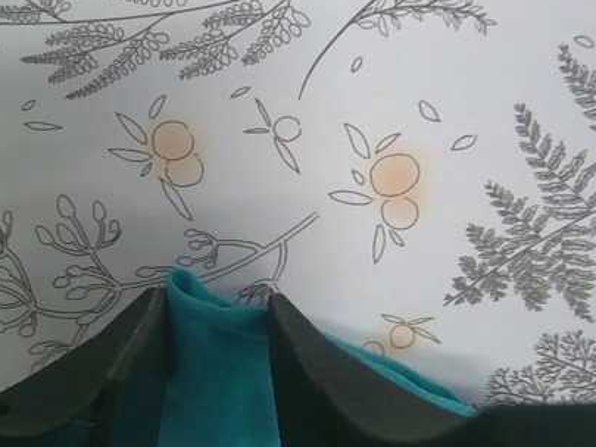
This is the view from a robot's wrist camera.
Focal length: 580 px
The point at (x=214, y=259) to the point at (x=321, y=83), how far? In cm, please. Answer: Around 5.2cm, point to point.
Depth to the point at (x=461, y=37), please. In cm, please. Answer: 15.1cm, roughly.
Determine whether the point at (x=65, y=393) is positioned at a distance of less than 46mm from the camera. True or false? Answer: False
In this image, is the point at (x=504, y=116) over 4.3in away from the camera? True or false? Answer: True
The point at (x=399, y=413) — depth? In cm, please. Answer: Around 7.5cm.
